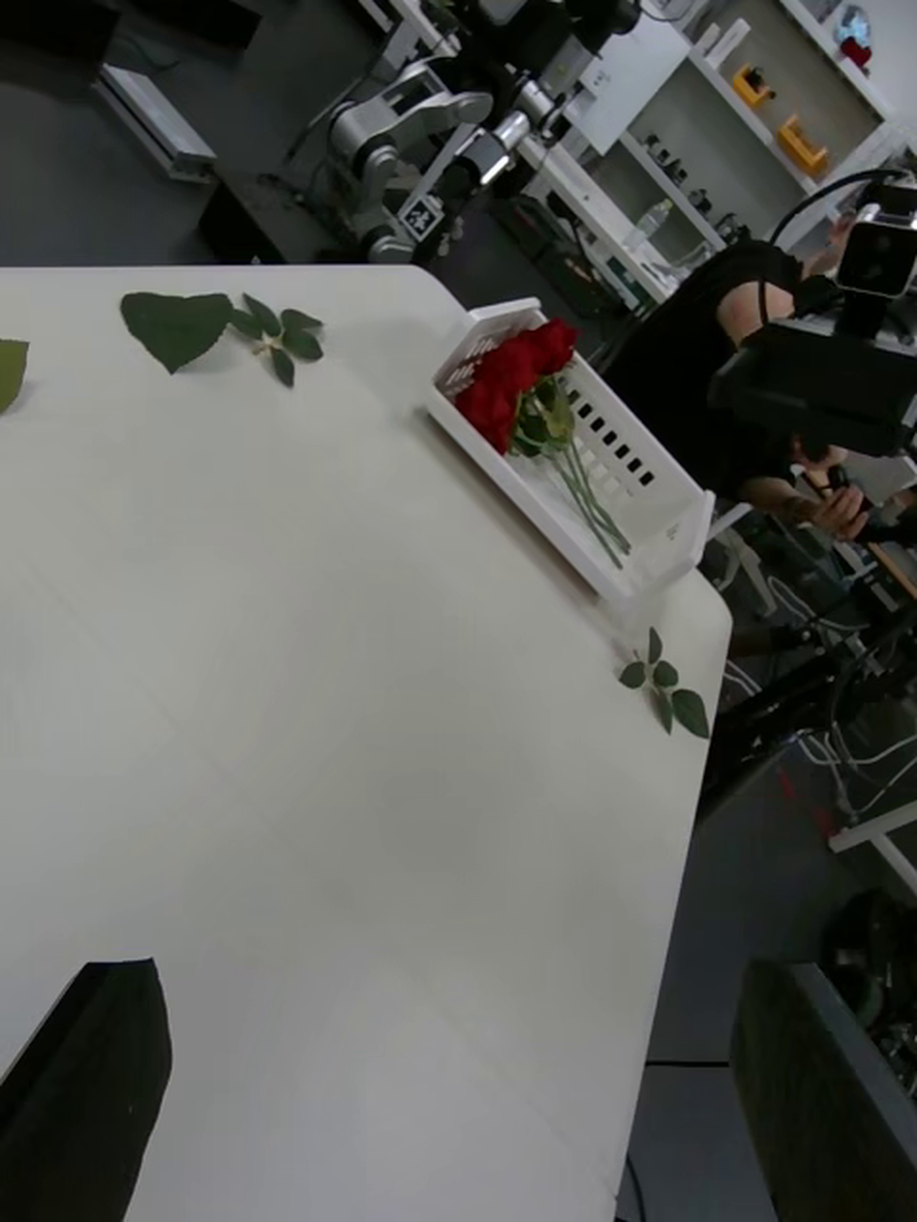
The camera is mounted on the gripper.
1. Is the broad green leaf at pixel (176, 333)'s width under 0.05 m?
No
